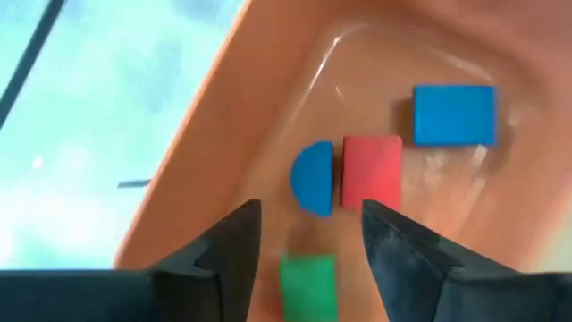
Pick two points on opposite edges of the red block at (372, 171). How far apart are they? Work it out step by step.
True size: about 2.6 cm
Endpoints: (342, 170), (400, 173)
Size in the image = sqrt((400 - 342)^2 + (173 - 170)^2) = 58 px
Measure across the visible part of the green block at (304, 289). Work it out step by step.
True size: about 2.6 cm
Endpoints: (280, 290), (336, 288)
Size in the image = sqrt((336 - 280)^2 + (290 - 288)^2) = 56 px
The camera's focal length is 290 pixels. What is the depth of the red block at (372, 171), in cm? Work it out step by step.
Depth = focal length * true size / size in the image = 290 * 2.6 / 58 = 13.0 cm
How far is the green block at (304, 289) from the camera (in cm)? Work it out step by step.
Depth = focal length * true size / size in the image = 290 * 2.6 / 56 = 13.5 cm
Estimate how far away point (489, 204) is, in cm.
14.7
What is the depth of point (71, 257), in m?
0.184
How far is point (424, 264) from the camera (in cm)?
6.6
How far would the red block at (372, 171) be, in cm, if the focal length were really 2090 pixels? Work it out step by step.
Depth = focal length * true size / size in the image = 2090 * 2.6 / 58 = 93.7 cm
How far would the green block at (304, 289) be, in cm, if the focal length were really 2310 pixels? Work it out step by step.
Depth = focal length * true size / size in the image = 2310 * 2.6 / 56 = 107.2 cm
